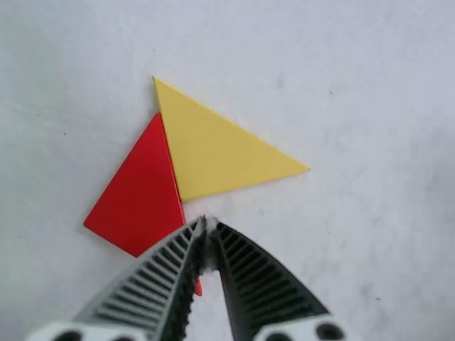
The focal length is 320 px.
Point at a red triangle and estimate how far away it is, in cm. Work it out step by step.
Pixel: (138, 192)
Opposite edges: (119, 168), (182, 210)
Size in the image = √((182 − 119)² + (210 − 168)²) = 76 px
Actual size ≈ 3.7 cm
Depth = focal length × actual size ÷ size in the image = 320 × 3.7 ÷ 76 = 15.6 cm
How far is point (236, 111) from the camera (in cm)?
16.2
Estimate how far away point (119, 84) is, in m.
0.165
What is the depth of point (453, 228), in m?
0.158
